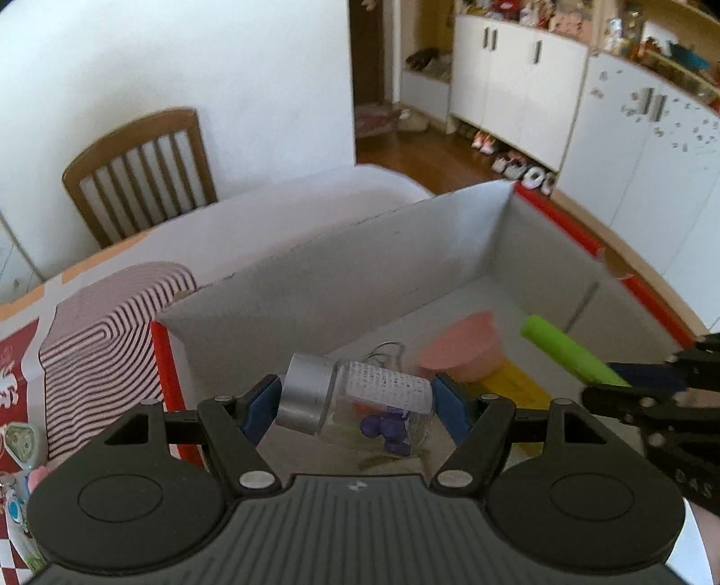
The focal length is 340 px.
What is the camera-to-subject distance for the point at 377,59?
2.305 meters

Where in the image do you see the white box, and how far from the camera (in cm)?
(342, 266), 21.1 cm

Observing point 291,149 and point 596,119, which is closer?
point 291,149

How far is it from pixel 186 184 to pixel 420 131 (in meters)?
1.964

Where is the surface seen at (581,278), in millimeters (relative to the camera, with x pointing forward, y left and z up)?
(205, -163, 15)

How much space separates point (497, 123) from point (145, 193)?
1.961 meters

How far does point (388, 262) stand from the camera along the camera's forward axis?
9.04 inches

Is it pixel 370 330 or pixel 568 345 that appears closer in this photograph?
pixel 568 345

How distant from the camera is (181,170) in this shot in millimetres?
881

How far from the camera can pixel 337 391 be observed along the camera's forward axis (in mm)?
136

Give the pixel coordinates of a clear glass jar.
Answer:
[374,405]

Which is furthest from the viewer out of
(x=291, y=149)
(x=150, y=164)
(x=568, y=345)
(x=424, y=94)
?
(x=424, y=94)

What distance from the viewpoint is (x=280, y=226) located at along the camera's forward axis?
36.4cm

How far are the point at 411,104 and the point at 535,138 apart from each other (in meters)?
1.235

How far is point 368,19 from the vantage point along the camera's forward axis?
6.577 ft

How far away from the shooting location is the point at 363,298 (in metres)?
0.240

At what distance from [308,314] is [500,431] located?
6.35 inches

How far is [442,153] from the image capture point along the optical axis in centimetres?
207.9

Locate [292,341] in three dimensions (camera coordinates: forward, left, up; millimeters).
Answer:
(229, 45, -29)
